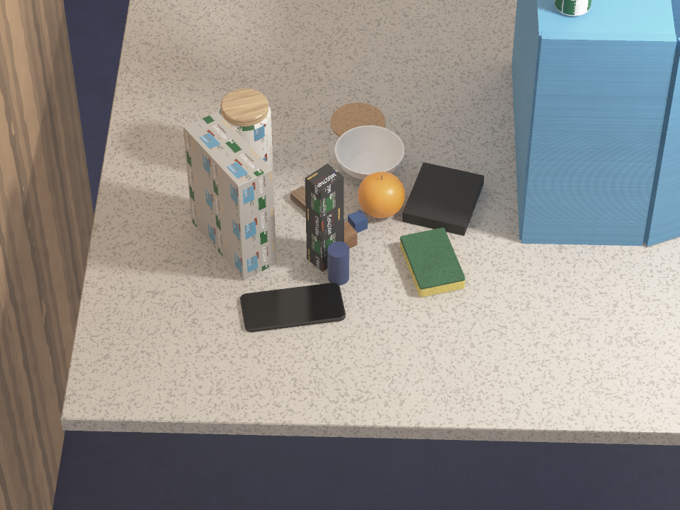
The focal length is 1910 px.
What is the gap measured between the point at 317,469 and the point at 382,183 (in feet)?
2.719

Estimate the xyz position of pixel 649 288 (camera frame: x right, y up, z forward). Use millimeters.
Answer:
(483, -53, 2992)

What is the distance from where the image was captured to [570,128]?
286.7cm

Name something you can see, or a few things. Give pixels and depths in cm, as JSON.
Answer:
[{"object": "box", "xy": [231, 195], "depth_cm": 288.8}, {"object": "coaster", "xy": [355, 117], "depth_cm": 324.8}]

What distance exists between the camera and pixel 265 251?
299.1cm

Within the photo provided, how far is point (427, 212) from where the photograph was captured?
307.2 centimetres

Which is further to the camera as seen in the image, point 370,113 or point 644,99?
point 370,113

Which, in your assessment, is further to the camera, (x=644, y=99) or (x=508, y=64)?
(x=508, y=64)

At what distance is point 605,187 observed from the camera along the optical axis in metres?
2.957

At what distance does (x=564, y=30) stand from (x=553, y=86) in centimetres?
9.3

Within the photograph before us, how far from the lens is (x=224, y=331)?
9.633 ft

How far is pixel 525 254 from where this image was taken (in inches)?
119.72

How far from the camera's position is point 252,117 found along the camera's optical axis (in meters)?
3.045

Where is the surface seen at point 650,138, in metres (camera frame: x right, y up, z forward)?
(0.467, 0.175, 2.876)

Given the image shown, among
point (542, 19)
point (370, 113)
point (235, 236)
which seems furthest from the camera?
point (370, 113)

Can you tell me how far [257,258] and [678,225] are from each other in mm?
671

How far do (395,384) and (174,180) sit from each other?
557 millimetres

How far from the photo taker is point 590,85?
2801 millimetres
